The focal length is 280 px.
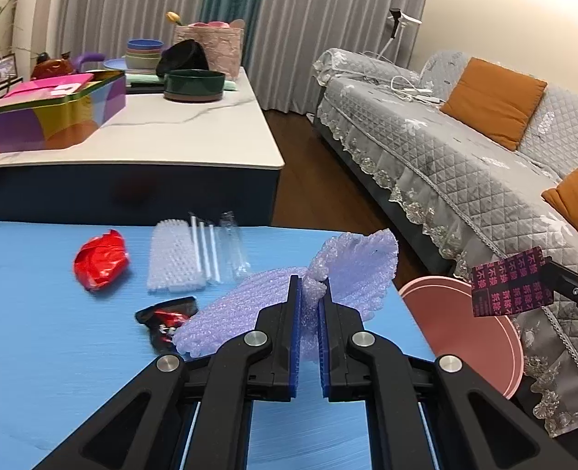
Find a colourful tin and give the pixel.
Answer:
(53, 116)

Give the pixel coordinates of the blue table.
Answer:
(35, 350)

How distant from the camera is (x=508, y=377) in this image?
0.954 ft

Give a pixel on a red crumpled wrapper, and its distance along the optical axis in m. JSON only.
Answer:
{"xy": [102, 258], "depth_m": 0.259}

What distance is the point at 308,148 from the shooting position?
1.560m

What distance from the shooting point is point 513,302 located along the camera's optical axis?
0.567 feet

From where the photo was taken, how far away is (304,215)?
101.6 cm

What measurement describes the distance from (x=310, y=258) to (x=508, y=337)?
36.2 cm

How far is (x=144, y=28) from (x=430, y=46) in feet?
7.060

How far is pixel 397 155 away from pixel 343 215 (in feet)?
1.007

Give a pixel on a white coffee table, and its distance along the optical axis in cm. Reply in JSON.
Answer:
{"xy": [141, 134], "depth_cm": 35.5}

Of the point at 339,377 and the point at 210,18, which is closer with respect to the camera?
the point at 339,377

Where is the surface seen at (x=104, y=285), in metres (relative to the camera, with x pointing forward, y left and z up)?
(0.264, 0.207, -0.060)

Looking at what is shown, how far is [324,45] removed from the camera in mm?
1779

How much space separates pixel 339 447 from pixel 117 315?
24.1 cm

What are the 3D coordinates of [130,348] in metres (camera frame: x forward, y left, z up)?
(0.221, 0.151, -0.108)

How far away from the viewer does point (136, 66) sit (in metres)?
0.615

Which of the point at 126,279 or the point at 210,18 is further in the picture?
the point at 210,18

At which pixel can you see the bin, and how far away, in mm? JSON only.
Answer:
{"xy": [462, 322], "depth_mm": 430}

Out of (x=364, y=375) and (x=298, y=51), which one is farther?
(x=298, y=51)

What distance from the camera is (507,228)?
1.611ft

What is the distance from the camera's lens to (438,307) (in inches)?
17.48
